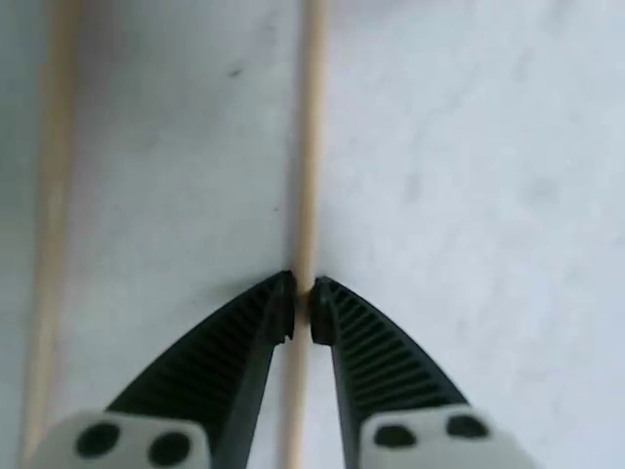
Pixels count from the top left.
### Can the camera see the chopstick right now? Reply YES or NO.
YES

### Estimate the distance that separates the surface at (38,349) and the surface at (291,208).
3.7 in

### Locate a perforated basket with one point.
not in this picture

